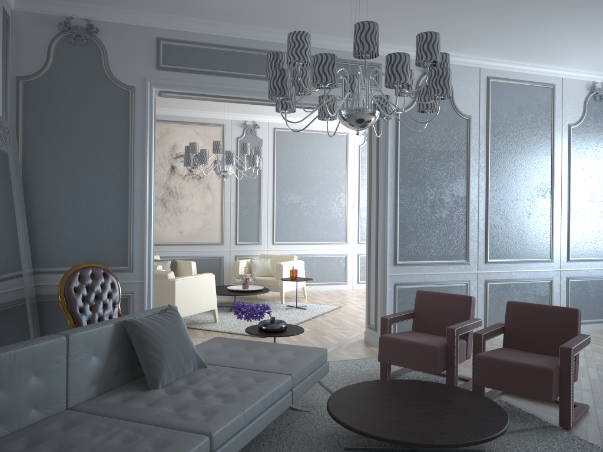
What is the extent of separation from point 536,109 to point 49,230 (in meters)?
4.66

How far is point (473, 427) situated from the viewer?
2.35m

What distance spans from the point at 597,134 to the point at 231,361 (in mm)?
4755

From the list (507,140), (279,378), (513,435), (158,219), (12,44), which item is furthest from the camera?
(158,219)

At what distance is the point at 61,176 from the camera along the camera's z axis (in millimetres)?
3895

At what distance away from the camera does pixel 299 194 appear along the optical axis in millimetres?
8344

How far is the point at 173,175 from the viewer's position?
7.71 metres

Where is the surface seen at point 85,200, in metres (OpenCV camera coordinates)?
(-1.63, -0.12, 3.95)

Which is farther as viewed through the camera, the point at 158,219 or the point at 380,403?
the point at 158,219

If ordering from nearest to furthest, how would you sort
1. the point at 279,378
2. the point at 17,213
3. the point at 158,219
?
1. the point at 279,378
2. the point at 17,213
3. the point at 158,219

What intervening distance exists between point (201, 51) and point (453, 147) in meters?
2.48

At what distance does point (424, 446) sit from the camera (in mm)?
2179

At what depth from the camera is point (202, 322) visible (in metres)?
5.71

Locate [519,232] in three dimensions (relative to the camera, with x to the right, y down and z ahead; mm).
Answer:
(2190, 160, 5255)

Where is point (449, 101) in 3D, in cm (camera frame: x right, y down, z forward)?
(141, -110, 498)

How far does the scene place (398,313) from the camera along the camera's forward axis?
3890 millimetres

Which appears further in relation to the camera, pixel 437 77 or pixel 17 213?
pixel 17 213

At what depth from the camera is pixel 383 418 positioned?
8.02 ft

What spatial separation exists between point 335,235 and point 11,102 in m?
5.57

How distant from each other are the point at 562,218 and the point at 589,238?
424 mm

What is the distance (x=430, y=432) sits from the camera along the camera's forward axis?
7.52ft

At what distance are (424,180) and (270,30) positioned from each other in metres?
1.94

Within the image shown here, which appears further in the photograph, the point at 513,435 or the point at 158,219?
the point at 158,219
